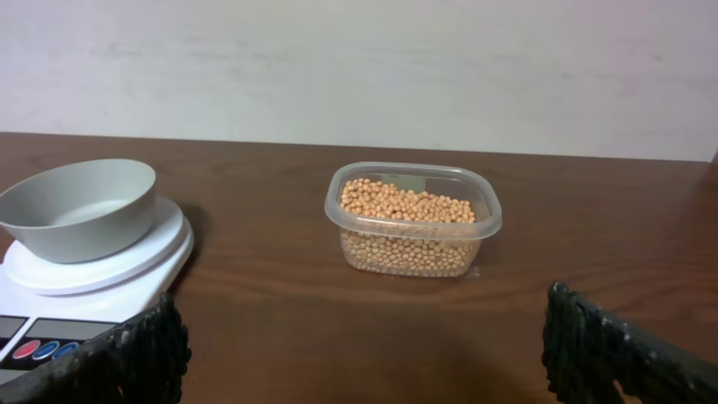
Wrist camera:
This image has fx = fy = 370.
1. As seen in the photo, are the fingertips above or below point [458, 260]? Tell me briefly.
The fingertips appear below point [458, 260] in the photo.
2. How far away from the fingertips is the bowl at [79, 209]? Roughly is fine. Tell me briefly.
Close to 38 cm.
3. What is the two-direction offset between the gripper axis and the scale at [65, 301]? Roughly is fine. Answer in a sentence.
It's 23 cm left and 12 cm down in the gripper's frame.
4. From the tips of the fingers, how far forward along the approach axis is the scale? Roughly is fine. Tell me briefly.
16 cm or so.
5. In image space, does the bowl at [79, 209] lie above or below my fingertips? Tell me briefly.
In the image, the bowl at [79, 209] is above the fingertips.
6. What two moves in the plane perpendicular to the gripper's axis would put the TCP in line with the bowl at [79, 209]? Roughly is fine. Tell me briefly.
Move the gripper 28 cm left and 9 cm down.
